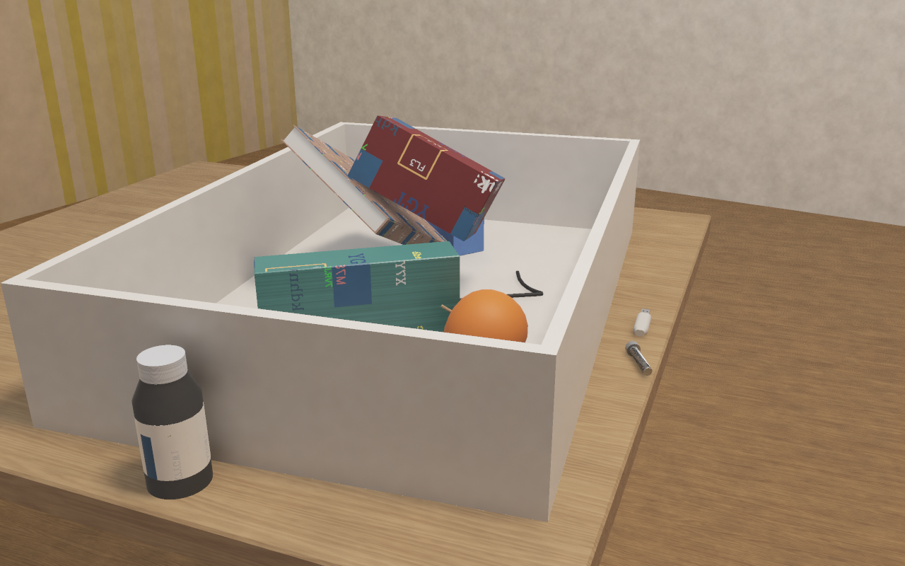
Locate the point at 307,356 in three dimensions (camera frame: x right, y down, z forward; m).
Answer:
(-0.094, 0.048, 0.534)

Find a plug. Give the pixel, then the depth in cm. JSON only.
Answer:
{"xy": [642, 322], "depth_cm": 78.2}

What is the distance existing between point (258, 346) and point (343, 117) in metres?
4.045

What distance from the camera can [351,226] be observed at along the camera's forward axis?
107.6cm

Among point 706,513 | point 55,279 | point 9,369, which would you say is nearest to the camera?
point 55,279

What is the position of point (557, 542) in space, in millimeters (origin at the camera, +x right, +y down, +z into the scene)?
(65, 161, 510)

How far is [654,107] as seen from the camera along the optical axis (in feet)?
11.669

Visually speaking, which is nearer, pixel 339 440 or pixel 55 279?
pixel 339 440

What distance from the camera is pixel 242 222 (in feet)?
2.880

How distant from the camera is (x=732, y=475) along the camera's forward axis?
1701mm

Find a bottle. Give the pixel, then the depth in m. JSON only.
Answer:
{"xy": [171, 424], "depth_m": 0.530}

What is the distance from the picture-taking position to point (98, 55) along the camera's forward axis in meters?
3.484

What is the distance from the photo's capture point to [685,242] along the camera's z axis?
1.024m

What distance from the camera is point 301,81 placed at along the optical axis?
4.518 meters

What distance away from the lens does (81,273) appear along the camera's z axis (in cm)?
65.0

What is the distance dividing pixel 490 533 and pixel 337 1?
4082 mm

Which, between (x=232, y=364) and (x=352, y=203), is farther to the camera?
(x=352, y=203)

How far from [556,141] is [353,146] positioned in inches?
10.88

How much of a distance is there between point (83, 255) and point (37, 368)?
3.78 inches
